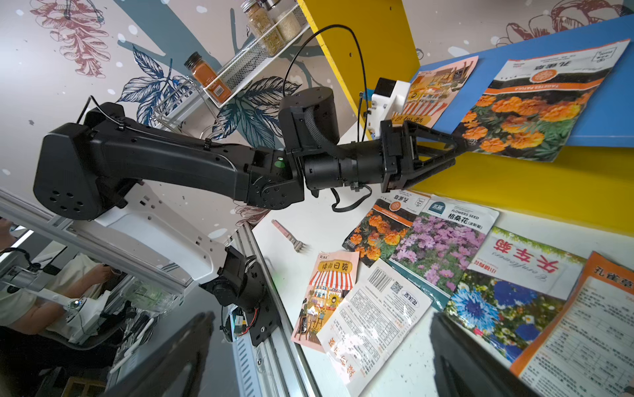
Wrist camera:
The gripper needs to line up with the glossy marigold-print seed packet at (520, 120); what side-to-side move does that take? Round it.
For the glossy marigold-print seed packet at (520, 120): 9 inches to the right.
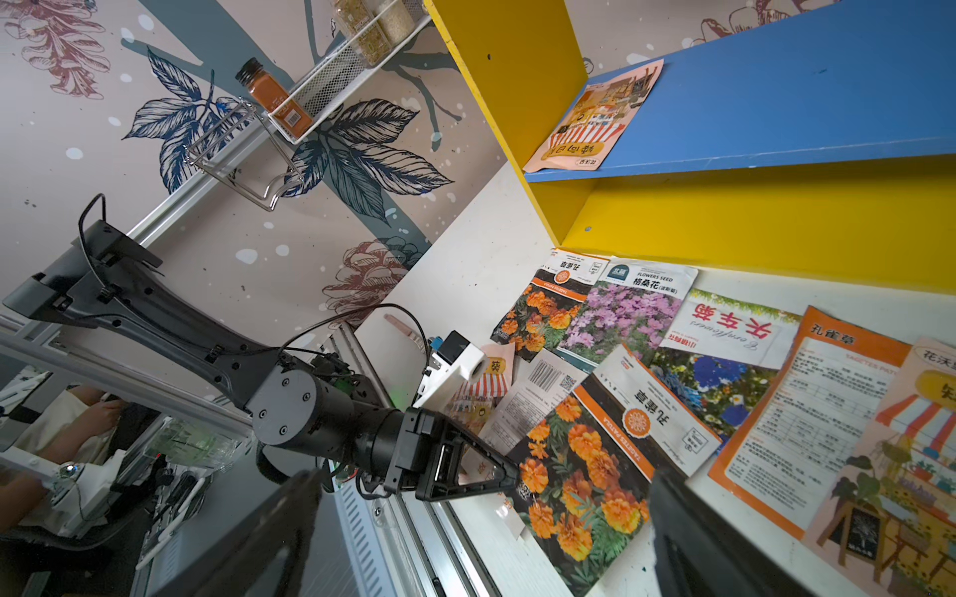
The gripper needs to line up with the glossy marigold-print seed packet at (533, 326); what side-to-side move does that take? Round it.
For the glossy marigold-print seed packet at (533, 326): 3 inches to the right.
